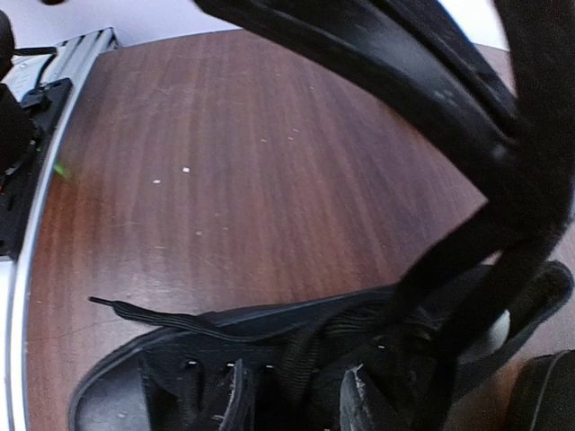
In terms of depth, which comes first from the camera: the surface at (293, 321) or the surface at (205, 128)?
Going with the surface at (293, 321).
Which is nearer in depth, the surface at (375, 401) or the surface at (297, 117)?
The surface at (375, 401) is nearer.
Along the viewing direction, how far away is the surface at (194, 222)?
The camera is 18.6 cm from the surface at (194, 222).
How much further from the camera does the surface at (84, 72) appear to be than the surface at (111, 206)?
The gap is 7.3 cm.
